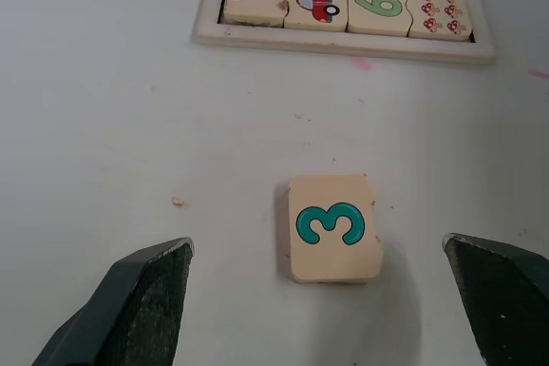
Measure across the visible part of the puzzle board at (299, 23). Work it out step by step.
Actual size ≈ 13.0 cm
Edge pixels: (196, 23), (486, 23)
Apparent size = 486 − 196 = 290 px
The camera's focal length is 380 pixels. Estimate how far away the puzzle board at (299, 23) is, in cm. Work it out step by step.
Distance from the camera = focal length × actual size ÷ apparent size = 380 × 13.0 ÷ 290 = 17.0 cm
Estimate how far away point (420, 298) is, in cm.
10.9
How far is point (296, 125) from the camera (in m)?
0.137
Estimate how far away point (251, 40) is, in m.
0.155
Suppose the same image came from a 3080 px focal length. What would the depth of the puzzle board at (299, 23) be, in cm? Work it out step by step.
Distance from the camera = focal length × actual size ÷ apparent size = 3080 × 13.0 ÷ 290 = 138.1 cm
